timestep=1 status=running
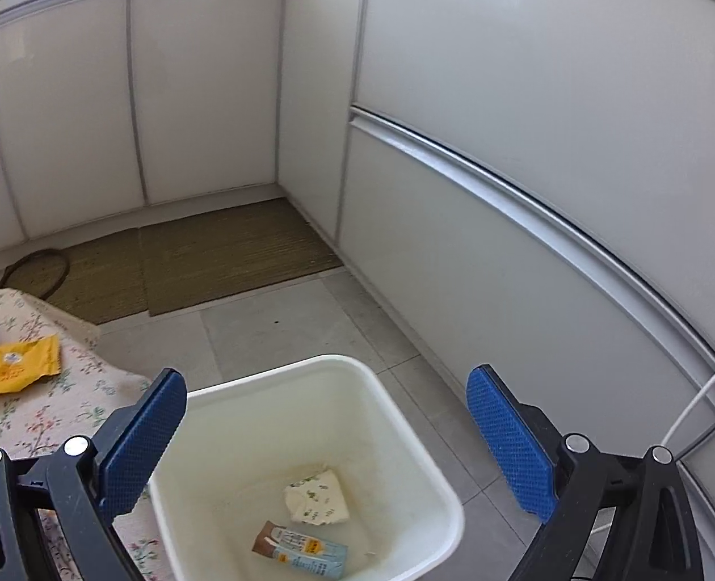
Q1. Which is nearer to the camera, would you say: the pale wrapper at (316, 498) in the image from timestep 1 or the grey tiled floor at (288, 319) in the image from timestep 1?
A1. the pale wrapper

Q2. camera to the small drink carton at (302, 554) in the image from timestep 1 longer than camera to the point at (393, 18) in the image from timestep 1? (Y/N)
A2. N

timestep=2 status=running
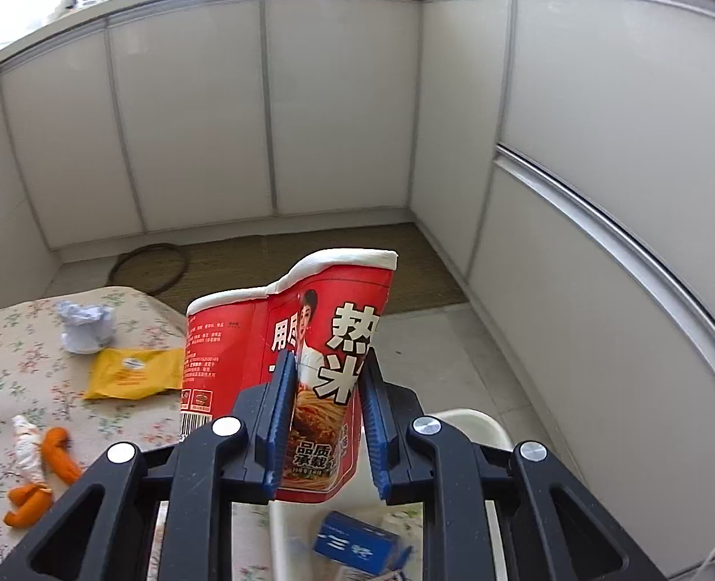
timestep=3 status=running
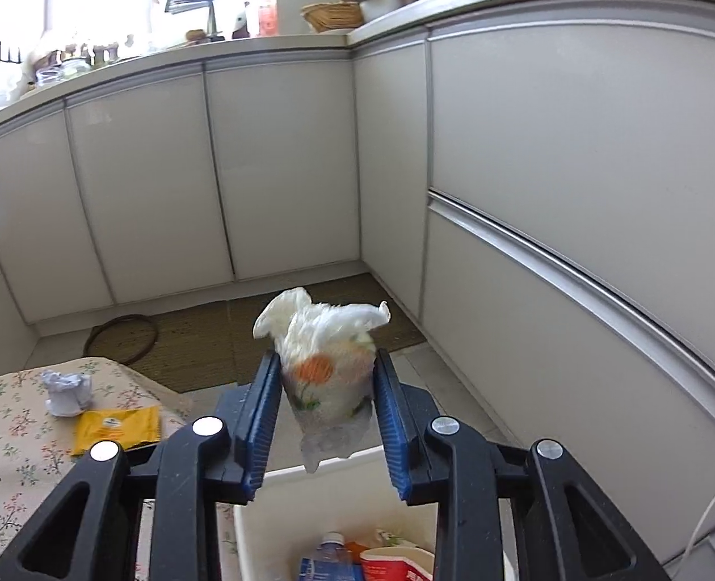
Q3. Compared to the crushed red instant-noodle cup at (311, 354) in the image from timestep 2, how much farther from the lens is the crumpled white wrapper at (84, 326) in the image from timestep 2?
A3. 229 millimetres

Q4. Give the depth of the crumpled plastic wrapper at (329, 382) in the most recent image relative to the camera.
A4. 103 millimetres

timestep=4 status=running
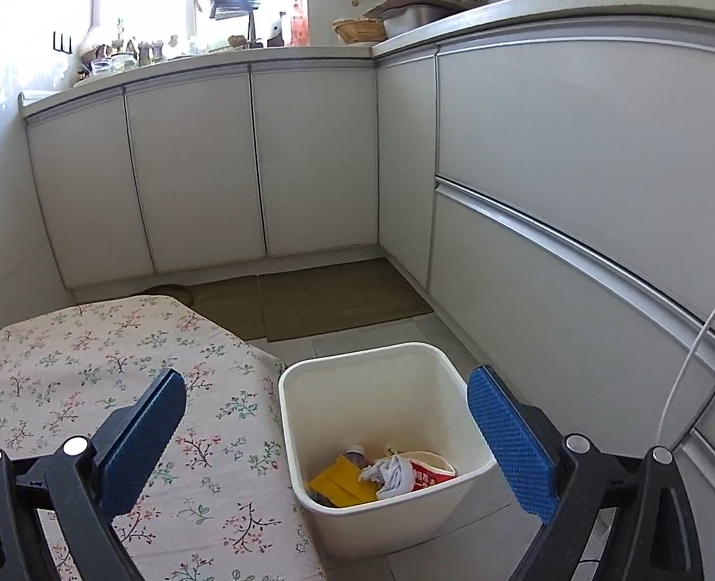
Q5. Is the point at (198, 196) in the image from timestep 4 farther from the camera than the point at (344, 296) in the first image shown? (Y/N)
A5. Y

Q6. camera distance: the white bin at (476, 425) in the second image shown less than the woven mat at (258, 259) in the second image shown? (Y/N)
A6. Y

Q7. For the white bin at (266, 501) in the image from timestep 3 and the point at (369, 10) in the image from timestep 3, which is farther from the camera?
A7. the point at (369, 10) in the image from timestep 3

